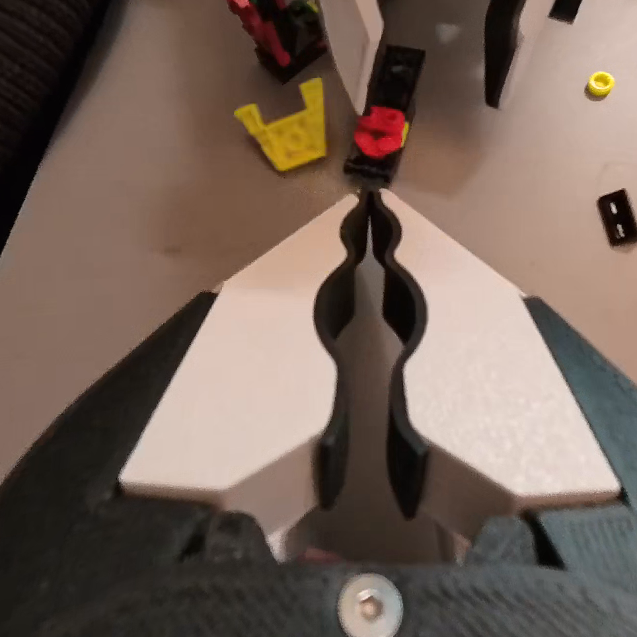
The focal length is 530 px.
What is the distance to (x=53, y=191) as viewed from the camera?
20.0cm

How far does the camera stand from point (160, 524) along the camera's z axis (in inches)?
2.64

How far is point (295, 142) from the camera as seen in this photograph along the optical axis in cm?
17.7

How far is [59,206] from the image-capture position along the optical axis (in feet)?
0.650

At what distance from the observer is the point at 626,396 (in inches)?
2.92

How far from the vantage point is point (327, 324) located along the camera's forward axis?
100 mm

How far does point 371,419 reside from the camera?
15.9cm

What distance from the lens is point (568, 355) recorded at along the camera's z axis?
81mm

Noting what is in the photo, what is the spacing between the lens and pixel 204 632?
55 mm
